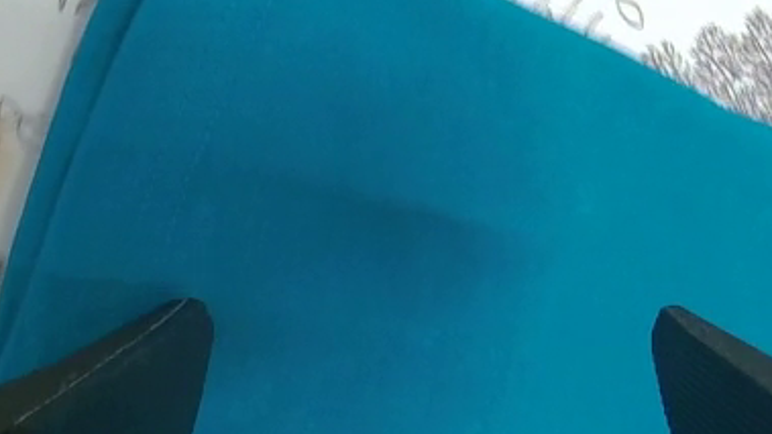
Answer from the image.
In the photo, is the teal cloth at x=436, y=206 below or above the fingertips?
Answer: The teal cloth at x=436, y=206 appears above the fingertips in the photo.
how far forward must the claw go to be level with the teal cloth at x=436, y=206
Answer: 1.3 in along the approach axis.
